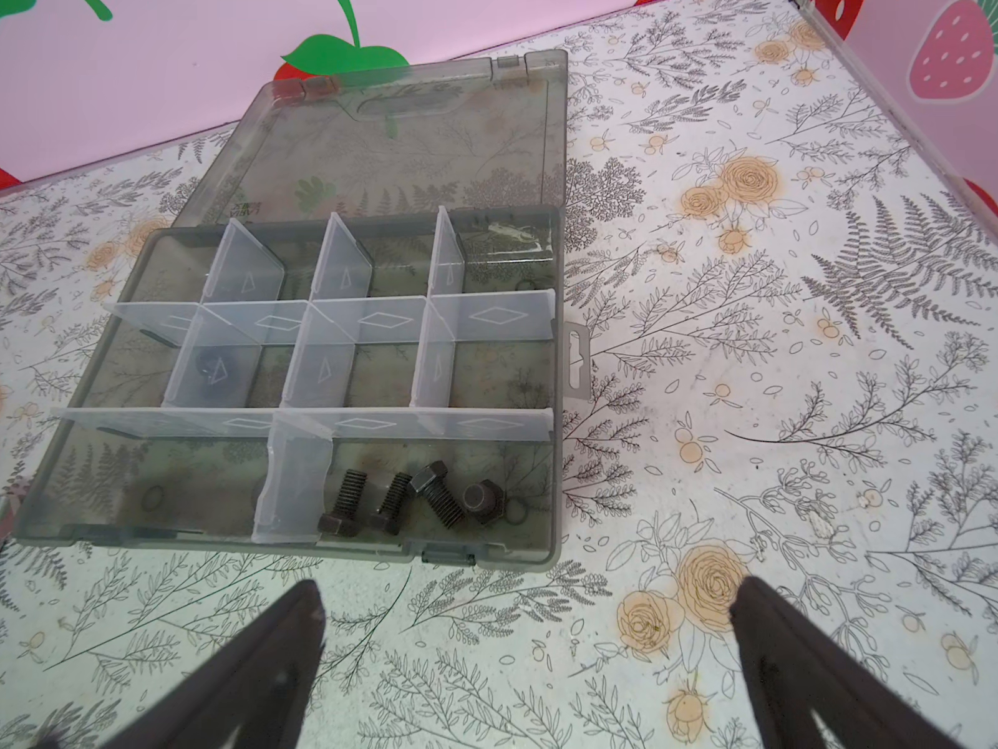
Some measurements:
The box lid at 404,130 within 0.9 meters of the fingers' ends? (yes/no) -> Yes.
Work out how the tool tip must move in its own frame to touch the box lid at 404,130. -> Left 0.109 meters; up 0.093 meters; forward 0.373 meters.
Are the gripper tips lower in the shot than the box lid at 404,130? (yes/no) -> Yes.
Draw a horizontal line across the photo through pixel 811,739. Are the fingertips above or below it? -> Above.
